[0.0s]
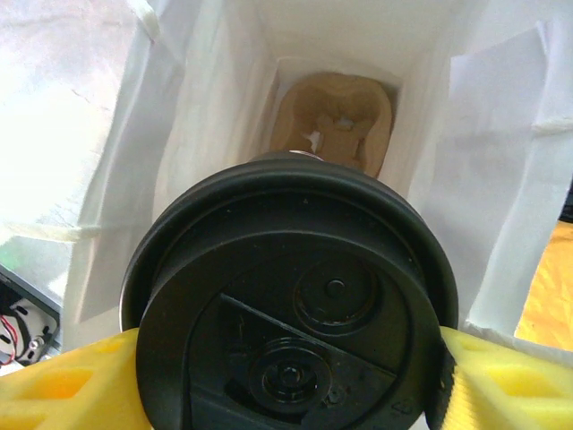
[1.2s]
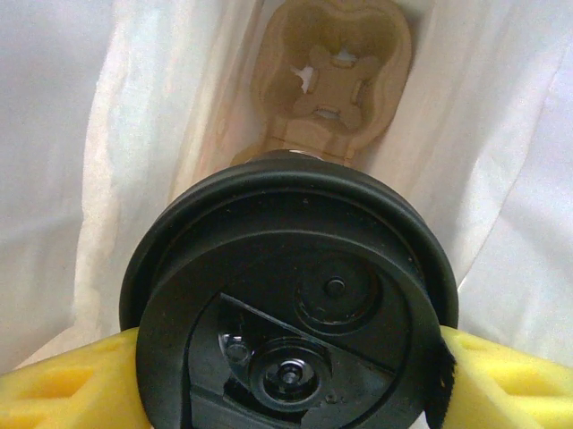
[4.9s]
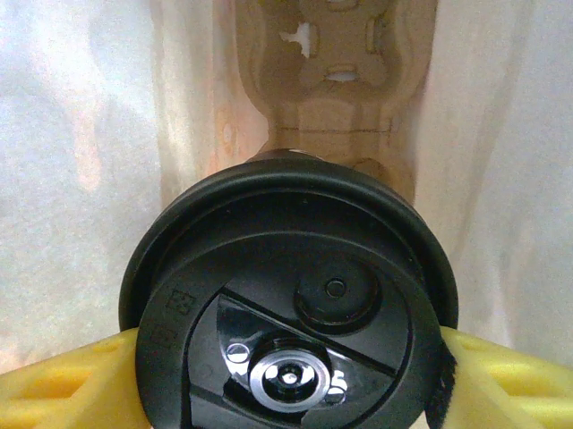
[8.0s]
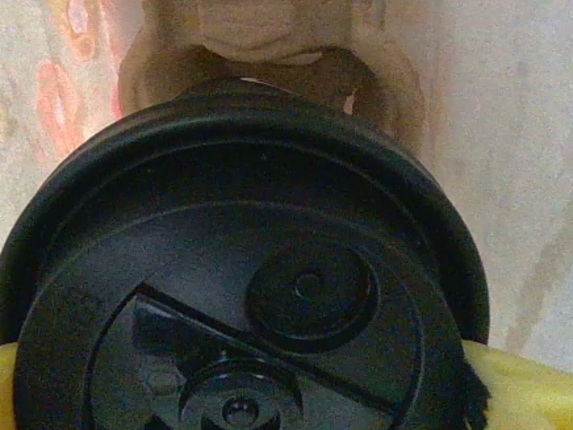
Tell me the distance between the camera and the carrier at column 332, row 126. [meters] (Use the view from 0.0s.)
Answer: 0.354
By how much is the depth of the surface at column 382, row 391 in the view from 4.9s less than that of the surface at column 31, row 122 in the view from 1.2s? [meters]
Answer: 0.215
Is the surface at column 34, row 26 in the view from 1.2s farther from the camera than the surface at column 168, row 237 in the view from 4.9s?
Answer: Yep
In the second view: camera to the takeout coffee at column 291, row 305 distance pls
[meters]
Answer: 0.079
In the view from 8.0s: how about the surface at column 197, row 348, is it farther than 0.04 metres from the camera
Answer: Yep
